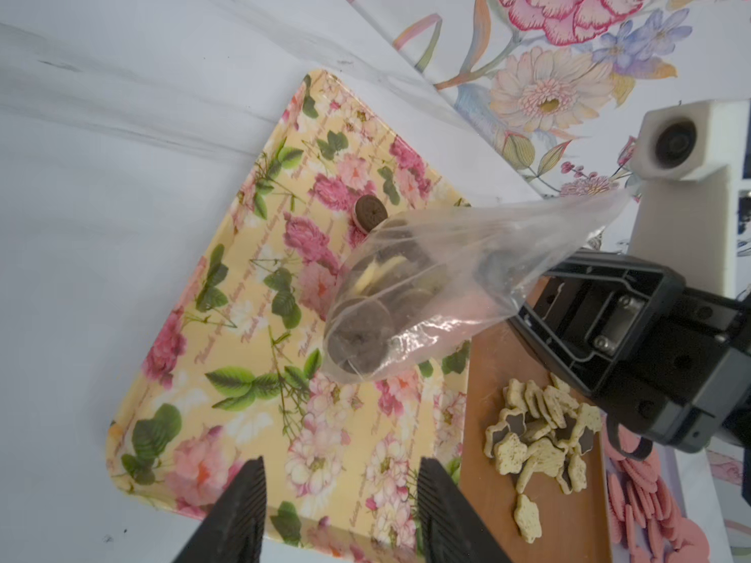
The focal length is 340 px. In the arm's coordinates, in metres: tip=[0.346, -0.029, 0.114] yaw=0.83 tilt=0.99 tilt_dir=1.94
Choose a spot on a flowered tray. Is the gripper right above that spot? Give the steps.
Flowered tray: pixel (231, 307)
Where the gripper would land: (233, 458)
Offset right in the picture ≈ -0.009 m
Offset up in the picture ≈ 0.074 m
Picture right, in the arm's axes = (cos(yaw), sin(yaw)) = (cos(0.83), sin(0.83)) = (0.675, 0.738)
Picture up, in the arm's axes = (-sin(yaw), cos(yaw)) = (-0.738, 0.675)
Move = offset right × picture right + offset up × picture up = -0.009 × (0.675, 0.738) + 0.074 × (-0.738, 0.675) = (-0.061, 0.043) m
Target = tip + move = (0.346, -0.029) + (-0.061, 0.043) = (0.285, 0.014) m
Length of the move = √((-0.061)² + 0.043²) = 0.075 m
Lined up (within 0.02 m)? 0.075 ≥ 0.02, so no
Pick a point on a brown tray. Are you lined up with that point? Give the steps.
Brown tray: pixel (489, 370)
Where the gripper would land: (233, 458)
Offset right in the picture ≈ 0.226 m
Offset up in the picture ≈ 0.059 m
Picture right, in the arm's axes = (cos(yaw), sin(yaw)) = (cos(0.83), sin(0.83)) = (0.675, 0.738)
Picture up, in the arm's axes = (-sin(yaw), cos(yaw)) = (-0.738, 0.675)
Move = offset right × picture right + offset up × picture up = 0.226 × (0.675, 0.738) + 0.059 × (-0.738, 0.675) = (0.109, 0.207) m
Target = tip + move = (0.346, -0.029) + (0.109, 0.207) = (0.455, 0.178) m
Length of the move = √(0.109² + 0.207²) = 0.234 m
Lined up (within 0.02 m)? 0.234 ≥ 0.02, so no
